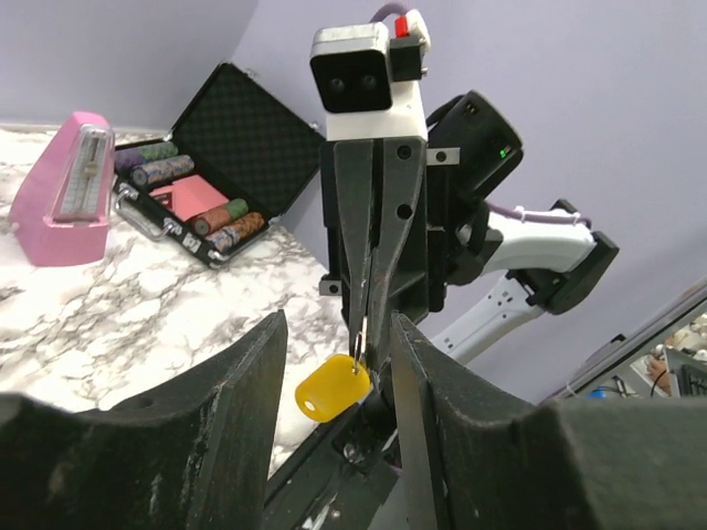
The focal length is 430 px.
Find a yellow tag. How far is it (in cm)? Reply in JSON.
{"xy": [335, 385], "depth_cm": 18.7}
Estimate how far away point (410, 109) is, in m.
0.249
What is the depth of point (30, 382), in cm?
46.2
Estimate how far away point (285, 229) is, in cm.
100.9
